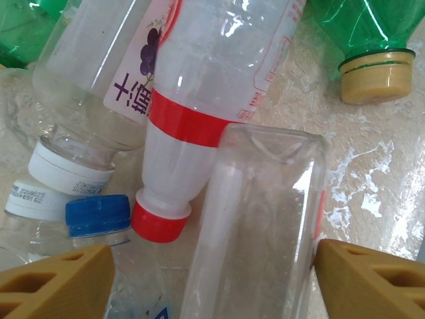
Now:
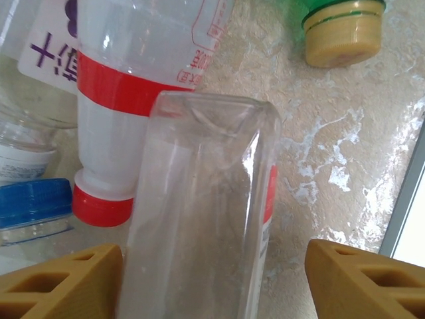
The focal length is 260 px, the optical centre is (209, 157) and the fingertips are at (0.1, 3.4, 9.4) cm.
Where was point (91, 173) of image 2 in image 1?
[152, 193]
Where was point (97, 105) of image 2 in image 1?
[166, 135]
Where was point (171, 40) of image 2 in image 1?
[235, 84]
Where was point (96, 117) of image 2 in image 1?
[164, 145]
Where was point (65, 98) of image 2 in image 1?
[130, 125]
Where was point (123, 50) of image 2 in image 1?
[193, 91]
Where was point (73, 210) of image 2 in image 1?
[131, 224]
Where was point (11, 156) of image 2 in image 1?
[84, 174]
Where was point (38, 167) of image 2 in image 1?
[101, 184]
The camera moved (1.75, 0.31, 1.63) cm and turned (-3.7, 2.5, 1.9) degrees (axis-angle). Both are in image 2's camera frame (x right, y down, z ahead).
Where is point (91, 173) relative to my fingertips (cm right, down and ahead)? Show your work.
In image 1: (152, 193)
Lens distortion: small
Without the rotation = (152, 193) rotated by (3.7, -2.5, -1.9) degrees = (141, 178)
Disparity in x = 141 - 91 = 50 px
Pixels from centre = 141 - 209 = -68 px
Depth = (focal length · move right - pixels from centre · move ahead) / disparity = (260 · 1.75 - (-68) · 1.63) / 50 = (455 - (-110.84)) / 50 = 565.84 / 50 = 11.3 cm
Right of the camera = (x - centre x) · depth / focal length = (91 - 209) · 11.3 / 260 = -5.1 cm
Down from the camera = (y - centre y) · depth / focal length = (173 - 157) · 11.3 / 260 = 0.7 cm
Offset = (right, down, depth) - fingertips = (-5.1, 0.7, 11.3) - (0.1, 3.4, 9.4) = (-5.2, -2.7, 1.9) cm
Would closing now pinch that exact spot? no
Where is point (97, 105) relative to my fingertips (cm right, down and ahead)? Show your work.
In image 1: (166, 135)
Lens distortion: small
Without the rotation = (166, 135) rotated by (3.7, -2.5, -1.9) degrees = (153, 119)
Disparity in x = 153 - 97 = 56 px
Pixels from centre = 153 - 209 = -56 px
Depth = (focal length · move right - pixels from centre · move ahead) / disparity = (260 · 1.75 - (-56) · 1.63) / 56 = (455 - (-91.28)) / 56 = 546.28 / 56 = 9.8 cm
Right of the camera = (x - centre x) · depth / focal length = (97 - 209) · 9.8 / 260 = -4.2 cm
Down from the camera = (y - centre y) · depth / focal length = (105 - 157) · 9.8 / 260 = -2.0 cm
Offset = (right, down, depth) - fingertips = (-4.2, -2.0, 9.8) - (0.1, 3.4, 9.4) = (-4.3, -5.4, 0.4) cm
Would closing now pinch that exact spot? no
